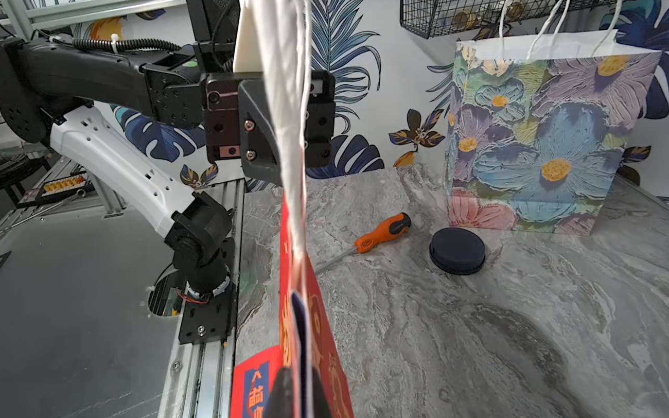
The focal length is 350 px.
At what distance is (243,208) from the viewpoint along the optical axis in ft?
2.399

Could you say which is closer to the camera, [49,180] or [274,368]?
[274,368]

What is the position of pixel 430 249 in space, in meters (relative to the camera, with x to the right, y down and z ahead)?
(0.153, 0.060, 0.588)

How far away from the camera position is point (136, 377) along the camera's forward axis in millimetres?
450

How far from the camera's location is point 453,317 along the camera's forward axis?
0.502 m

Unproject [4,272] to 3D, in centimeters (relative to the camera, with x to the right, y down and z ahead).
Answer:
(-63.9, 11.5, 61.1)

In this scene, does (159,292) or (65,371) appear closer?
(65,371)

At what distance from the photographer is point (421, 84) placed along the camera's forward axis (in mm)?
778

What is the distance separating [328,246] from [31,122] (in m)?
0.460

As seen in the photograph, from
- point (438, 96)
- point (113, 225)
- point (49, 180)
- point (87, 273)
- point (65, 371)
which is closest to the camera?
point (65, 371)

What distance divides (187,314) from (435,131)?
65.8 centimetres

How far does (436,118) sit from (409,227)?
31.0 cm

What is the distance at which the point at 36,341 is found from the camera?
1.628 ft

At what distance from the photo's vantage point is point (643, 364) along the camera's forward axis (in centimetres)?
44.5

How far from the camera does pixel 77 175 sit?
33.41 inches

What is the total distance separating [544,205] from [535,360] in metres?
0.239

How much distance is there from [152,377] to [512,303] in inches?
19.69

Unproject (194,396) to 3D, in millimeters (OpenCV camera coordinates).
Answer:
(-180, 221, 434)

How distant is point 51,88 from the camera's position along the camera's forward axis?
360 mm

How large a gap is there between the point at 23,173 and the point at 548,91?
172.7 cm

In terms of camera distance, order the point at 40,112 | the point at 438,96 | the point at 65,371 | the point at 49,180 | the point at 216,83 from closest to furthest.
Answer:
the point at 216,83 → the point at 40,112 → the point at 65,371 → the point at 438,96 → the point at 49,180

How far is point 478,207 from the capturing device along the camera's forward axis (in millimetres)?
610

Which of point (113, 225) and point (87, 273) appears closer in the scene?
point (87, 273)
